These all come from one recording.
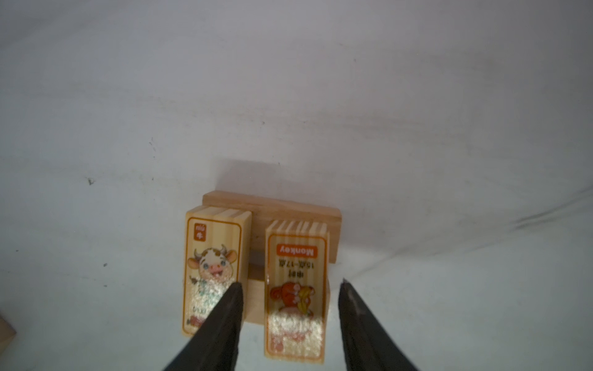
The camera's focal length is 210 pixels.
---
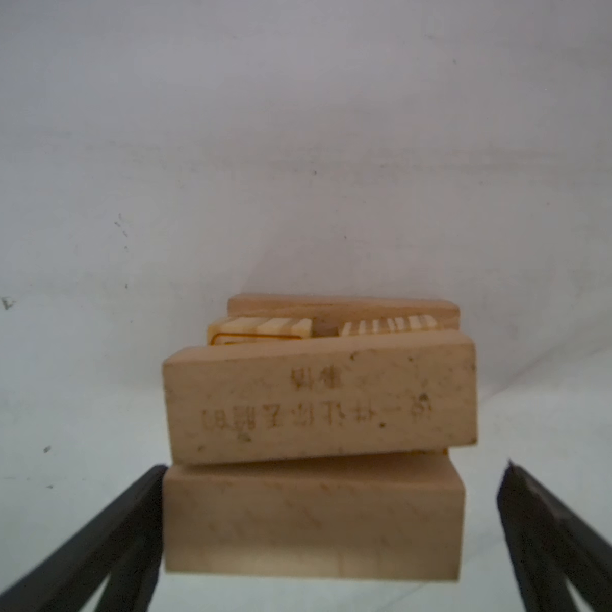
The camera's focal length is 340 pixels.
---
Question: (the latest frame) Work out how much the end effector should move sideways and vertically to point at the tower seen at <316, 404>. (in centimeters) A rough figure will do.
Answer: 0 left, then 3 up

